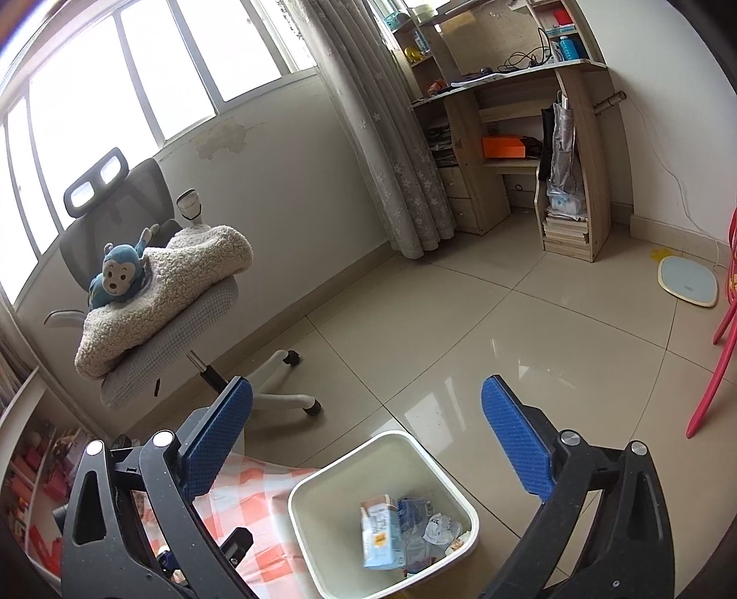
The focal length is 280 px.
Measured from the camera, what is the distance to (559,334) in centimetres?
69.2

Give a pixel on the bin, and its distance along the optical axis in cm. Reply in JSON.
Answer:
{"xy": [300, 502], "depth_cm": 35.8}

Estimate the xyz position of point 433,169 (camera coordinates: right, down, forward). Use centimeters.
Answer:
(30.2, -61.9, 120.9)

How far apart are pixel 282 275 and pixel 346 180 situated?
571mm

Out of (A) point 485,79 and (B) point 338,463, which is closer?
(B) point 338,463

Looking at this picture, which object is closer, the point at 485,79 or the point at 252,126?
the point at 485,79

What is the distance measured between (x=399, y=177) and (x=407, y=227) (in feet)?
0.758

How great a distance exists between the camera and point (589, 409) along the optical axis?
0.484m

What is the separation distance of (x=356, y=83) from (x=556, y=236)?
3.331 feet

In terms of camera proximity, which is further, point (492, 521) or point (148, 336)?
point (148, 336)

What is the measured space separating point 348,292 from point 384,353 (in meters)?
0.540

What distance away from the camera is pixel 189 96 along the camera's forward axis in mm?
869

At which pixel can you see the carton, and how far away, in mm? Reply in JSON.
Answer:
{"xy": [379, 529], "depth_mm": 314}

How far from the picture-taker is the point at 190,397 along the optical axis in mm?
1237

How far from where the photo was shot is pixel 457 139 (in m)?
1.104

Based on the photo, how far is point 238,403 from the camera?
9.4 cm

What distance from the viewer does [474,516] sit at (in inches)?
9.50

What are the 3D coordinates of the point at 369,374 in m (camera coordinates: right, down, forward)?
(0.001, 0.241, 0.913)

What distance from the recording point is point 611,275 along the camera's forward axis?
0.730 meters
